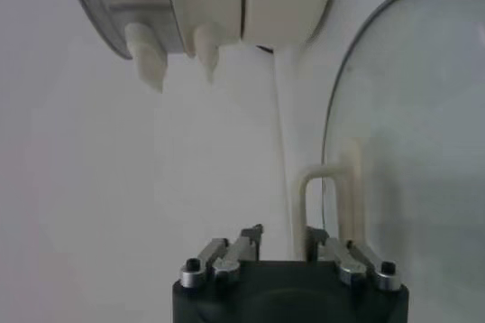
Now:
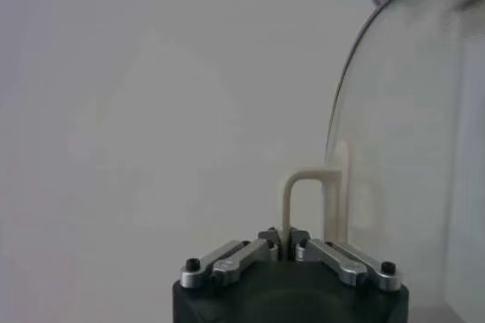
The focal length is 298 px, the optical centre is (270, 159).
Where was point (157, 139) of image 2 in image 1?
out of view
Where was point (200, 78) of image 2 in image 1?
[13, 140]
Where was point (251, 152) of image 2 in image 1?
[76, 212]
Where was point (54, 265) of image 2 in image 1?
out of view
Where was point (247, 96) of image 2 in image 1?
[68, 154]
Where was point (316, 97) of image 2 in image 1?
[141, 147]
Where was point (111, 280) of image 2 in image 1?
out of view
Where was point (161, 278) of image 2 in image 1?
out of view
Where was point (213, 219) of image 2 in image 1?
[36, 296]
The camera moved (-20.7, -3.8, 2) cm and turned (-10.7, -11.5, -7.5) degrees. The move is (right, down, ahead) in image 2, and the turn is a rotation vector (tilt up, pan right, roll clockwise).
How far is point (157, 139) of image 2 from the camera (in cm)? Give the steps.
Same point in image 1: out of view, so can't triangulate
Depth by eye ≈ 60.4 cm
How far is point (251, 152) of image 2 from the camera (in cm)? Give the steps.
Same point in image 1: (76, 212)
Lens distortion: small
Corrected for the turn = (76, 212) rotated by (10.7, 11.5, 7.5) degrees = (152, 134)
Parallax in x = 152 − 251 = -99 px
Pixels from centre = 152 − 270 = -118 px
Depth = (focal length × move right − pixels from centre × move ahead) / parallax = (298 × (-20.7) − (-118) × 2) / (-99) = (-6168.6 − (-236)) / (-99) = -5932.6 / (-99) = 59.9 cm
